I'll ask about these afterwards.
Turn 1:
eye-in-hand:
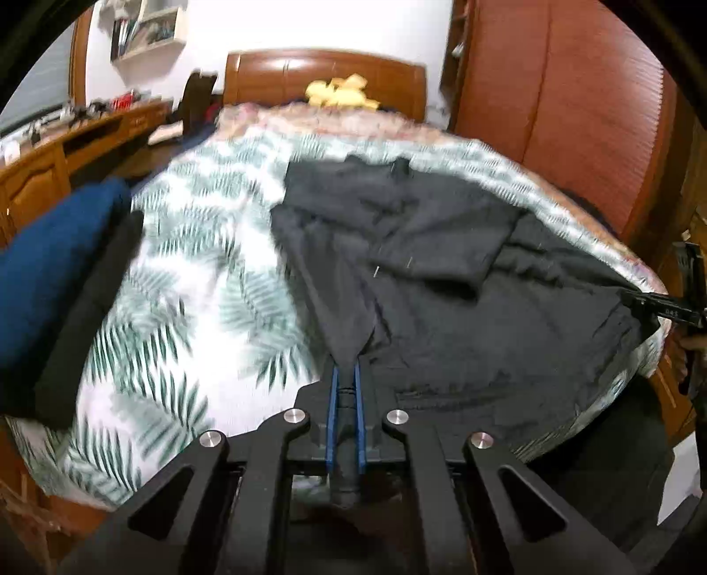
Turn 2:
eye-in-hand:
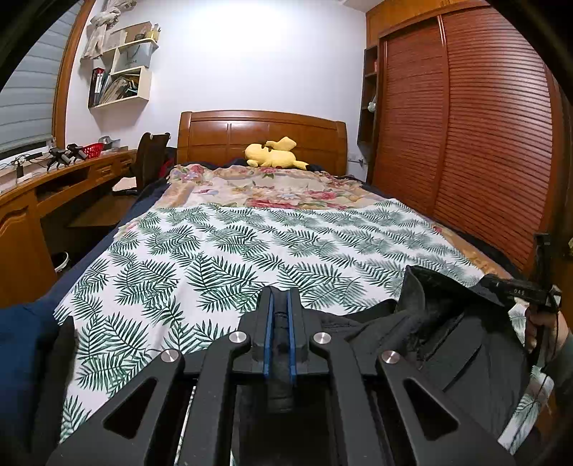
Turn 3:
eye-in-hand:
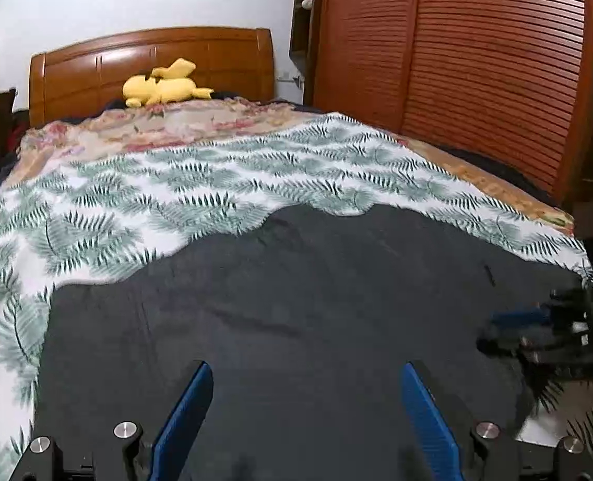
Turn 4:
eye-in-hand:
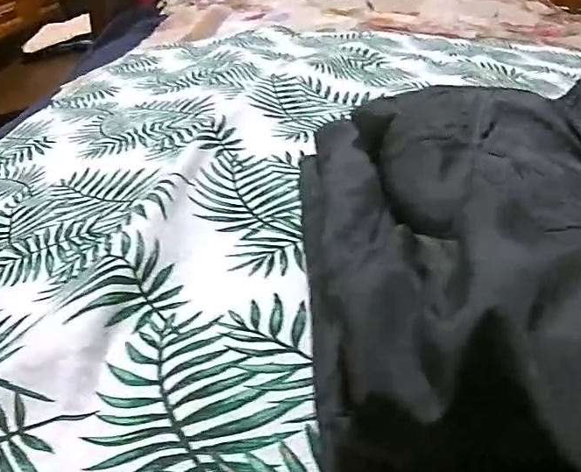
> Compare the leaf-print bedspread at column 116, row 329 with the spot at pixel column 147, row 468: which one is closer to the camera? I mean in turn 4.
the spot at pixel column 147, row 468
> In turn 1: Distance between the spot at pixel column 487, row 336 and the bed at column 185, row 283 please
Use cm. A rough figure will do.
about 29 centimeters
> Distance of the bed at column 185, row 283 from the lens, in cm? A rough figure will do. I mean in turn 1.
about 24 centimeters
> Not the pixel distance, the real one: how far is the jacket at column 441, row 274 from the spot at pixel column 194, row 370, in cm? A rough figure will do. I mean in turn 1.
about 23 centimeters
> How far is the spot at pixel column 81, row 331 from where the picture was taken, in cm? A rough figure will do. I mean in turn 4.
about 23 centimeters
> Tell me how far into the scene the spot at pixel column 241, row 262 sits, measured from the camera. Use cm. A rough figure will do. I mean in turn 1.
about 28 centimeters
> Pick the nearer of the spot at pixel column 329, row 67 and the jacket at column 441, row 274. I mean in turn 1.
the jacket at column 441, row 274
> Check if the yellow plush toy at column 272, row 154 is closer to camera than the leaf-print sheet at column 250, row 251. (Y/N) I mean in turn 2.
N
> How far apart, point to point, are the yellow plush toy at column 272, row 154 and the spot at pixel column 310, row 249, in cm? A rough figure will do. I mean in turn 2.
about 110 centimeters
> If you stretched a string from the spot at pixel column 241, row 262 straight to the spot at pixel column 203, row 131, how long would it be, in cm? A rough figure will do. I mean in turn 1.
about 110 centimeters
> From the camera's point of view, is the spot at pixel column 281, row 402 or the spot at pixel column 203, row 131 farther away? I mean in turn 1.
the spot at pixel column 203, row 131
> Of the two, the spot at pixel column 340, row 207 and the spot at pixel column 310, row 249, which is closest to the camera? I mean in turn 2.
the spot at pixel column 310, row 249
